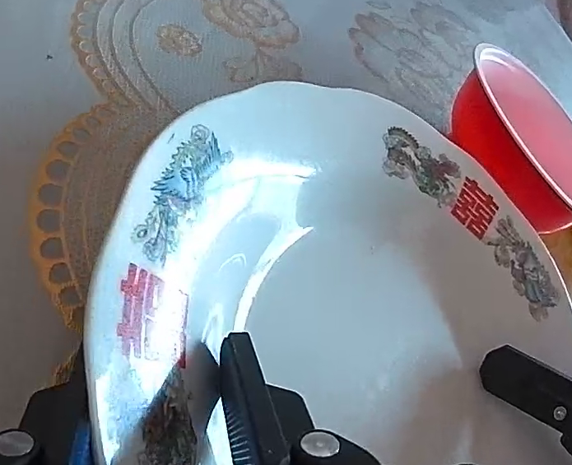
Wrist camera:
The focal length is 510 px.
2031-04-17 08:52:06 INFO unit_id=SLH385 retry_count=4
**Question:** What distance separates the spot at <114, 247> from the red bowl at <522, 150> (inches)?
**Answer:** 7.4

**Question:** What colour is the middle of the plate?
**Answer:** White

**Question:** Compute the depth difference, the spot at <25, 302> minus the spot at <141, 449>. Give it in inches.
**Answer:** 1.4

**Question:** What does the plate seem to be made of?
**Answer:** Glazed ceramic or porcelain

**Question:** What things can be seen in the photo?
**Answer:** A plate, a cup or bowl, a patterned table covering, gripper fingers

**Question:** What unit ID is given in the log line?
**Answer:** SLH385

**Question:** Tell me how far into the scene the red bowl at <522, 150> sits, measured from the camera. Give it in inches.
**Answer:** 8.4

